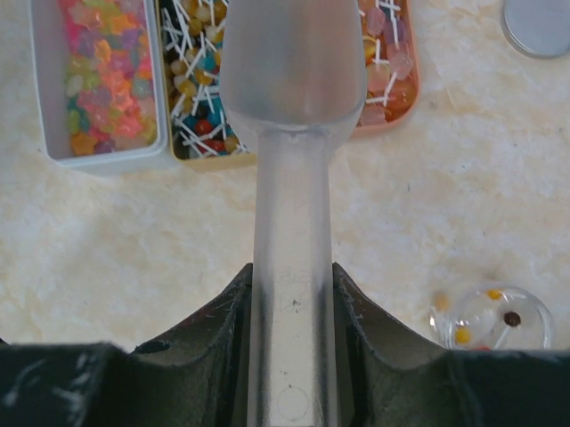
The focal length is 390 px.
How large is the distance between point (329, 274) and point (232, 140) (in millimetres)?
257

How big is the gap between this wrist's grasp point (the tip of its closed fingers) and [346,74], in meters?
0.08

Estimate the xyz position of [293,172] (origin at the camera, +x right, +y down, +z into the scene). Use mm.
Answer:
(3, -14, 132)

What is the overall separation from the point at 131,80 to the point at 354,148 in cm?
21.9

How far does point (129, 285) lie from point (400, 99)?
0.30 m

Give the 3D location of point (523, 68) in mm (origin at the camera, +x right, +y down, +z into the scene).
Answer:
(233, -143, 362)

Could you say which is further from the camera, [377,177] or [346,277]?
[377,177]

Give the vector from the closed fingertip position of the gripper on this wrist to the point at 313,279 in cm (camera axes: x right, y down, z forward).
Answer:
(0.4, -0.1, -3.1)

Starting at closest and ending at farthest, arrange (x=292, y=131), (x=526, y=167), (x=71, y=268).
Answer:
1. (x=292, y=131)
2. (x=526, y=167)
3. (x=71, y=268)

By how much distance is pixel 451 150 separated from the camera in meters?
0.36

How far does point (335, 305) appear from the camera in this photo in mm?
105

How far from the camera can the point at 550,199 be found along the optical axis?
1.161ft

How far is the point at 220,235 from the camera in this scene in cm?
37.3

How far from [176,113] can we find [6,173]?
19.0cm

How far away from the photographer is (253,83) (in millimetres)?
143

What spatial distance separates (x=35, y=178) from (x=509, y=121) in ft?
1.53

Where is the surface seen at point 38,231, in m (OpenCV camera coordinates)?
(-0.239, 0.018, 0.385)

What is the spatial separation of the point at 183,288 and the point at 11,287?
6.67 inches

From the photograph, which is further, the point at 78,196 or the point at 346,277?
the point at 78,196

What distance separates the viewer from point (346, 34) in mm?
157

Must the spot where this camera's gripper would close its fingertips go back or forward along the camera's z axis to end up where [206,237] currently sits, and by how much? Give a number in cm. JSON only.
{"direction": "forward", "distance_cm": 22.5}

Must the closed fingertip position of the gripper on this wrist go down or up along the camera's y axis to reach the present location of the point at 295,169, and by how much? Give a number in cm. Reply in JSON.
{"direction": "up", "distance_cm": 3.7}

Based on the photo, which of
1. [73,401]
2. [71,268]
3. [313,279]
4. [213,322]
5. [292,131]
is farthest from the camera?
[71,268]

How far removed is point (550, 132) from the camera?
1.172 feet

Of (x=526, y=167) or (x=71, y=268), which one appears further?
(x=71, y=268)

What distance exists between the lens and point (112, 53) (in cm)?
37.0

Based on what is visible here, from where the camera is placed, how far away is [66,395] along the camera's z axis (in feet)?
0.10
